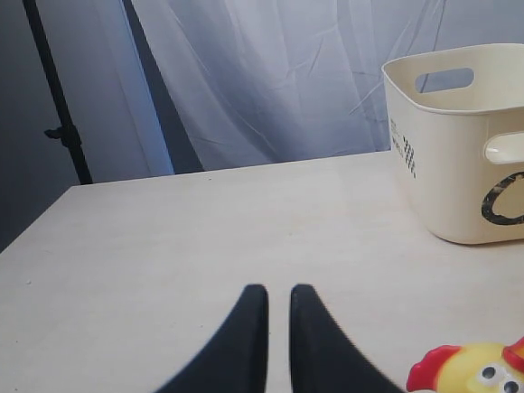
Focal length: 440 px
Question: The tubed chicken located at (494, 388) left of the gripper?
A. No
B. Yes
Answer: A

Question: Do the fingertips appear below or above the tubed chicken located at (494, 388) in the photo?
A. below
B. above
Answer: B

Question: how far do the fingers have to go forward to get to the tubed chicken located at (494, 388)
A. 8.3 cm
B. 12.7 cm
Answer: A

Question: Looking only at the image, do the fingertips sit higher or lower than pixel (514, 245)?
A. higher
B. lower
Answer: B

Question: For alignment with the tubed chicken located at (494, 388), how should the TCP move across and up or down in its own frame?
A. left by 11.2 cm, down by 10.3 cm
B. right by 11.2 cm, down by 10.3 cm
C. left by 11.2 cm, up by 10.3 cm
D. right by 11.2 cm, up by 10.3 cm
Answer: B

